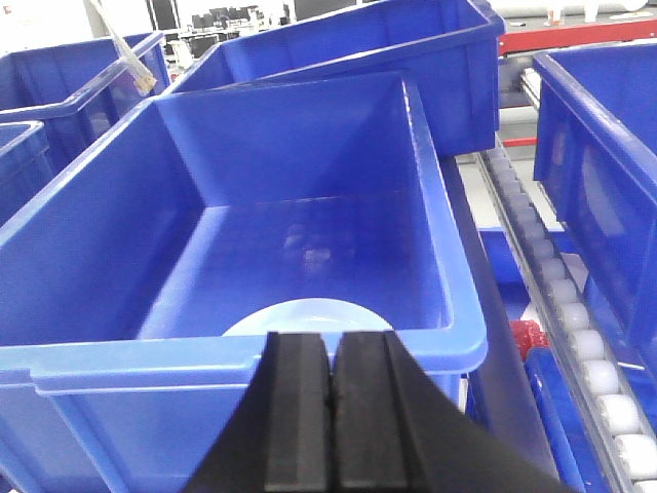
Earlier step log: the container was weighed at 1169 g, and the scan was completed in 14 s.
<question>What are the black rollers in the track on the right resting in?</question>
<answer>The rollers in the track on the right are white rather than black.</answer>
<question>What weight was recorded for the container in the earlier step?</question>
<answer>1169 g</answer>
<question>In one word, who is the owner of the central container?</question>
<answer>Unknown</answer>
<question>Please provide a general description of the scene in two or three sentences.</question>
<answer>Several blue plastic containers are arranged close together, and the one in the centre holds a pale, rounded object partly hidden by its near rim. A track of white rollers runs along the right side. Dark gripper fingers extend upward from the bottom edge of the image.</answer>
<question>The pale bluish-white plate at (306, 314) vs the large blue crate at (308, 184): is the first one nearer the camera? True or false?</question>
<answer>True.</answer>
